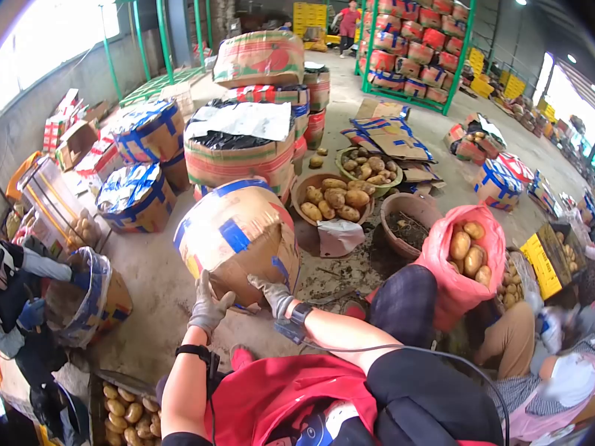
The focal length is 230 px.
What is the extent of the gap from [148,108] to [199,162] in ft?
2.568

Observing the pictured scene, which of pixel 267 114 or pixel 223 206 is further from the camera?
pixel 267 114

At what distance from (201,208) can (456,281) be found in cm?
79.6

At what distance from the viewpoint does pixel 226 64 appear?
3.058ft

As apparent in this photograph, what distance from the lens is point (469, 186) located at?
1496 millimetres

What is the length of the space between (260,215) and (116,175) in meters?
1.166

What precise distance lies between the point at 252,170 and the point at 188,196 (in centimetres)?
64.6

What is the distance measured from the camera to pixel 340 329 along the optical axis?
42.1 cm

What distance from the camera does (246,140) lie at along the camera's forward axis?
744 millimetres

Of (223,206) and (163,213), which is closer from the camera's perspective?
(223,206)

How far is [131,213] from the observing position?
949 mm

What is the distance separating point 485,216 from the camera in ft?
1.955

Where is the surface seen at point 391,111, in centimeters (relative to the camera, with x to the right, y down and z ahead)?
(85.6, -103.5, 178.6)

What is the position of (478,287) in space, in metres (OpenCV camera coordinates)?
(0.504, 0.171, 0.467)

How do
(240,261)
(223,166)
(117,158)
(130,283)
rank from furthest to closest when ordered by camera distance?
(117,158), (130,283), (223,166), (240,261)

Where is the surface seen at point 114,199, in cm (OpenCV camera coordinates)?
(-102.1, -15.0, 97.1)

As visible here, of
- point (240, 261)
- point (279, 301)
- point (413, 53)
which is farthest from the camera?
point (413, 53)

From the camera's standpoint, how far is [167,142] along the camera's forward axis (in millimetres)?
1070

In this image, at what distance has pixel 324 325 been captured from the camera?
0.442m

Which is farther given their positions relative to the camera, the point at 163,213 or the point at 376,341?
the point at 163,213

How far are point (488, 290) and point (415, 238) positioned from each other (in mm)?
619

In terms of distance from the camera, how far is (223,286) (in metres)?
0.563

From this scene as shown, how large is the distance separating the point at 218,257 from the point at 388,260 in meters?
0.809
